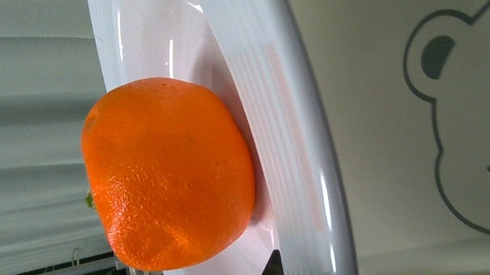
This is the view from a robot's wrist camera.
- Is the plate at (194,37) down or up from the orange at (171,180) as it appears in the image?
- Up
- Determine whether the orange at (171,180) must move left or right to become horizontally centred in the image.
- Right
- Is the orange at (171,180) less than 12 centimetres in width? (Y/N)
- Y
